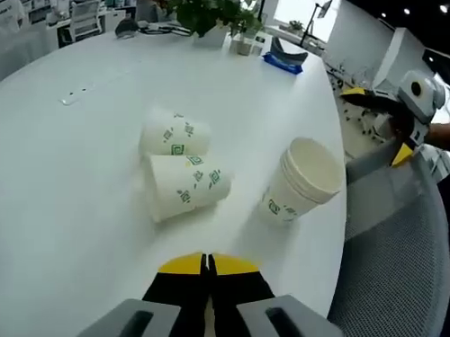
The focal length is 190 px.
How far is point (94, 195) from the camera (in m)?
0.21
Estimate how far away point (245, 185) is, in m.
0.26
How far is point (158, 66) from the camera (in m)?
0.48
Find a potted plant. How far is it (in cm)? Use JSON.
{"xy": [210, 12], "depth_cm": 53.3}
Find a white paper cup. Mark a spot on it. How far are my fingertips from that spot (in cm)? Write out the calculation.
Where the fingertips would meet: pixel (201, 237), depth ≈ 12.4 cm
White paper cup: pixel (169, 133), depth ≈ 22.3 cm
Forward = object depth − fingertip depth = 22.3 − 12.4 = 9.9 cm
Right of the fingertips ≈ -3.9 cm
Down from the fingertips ≈ -8.7 cm
Straight-line distance = √(forward² + right² + down²) = √(9.9² + (-3.9)² + (-8.7)²) = 13.7 cm
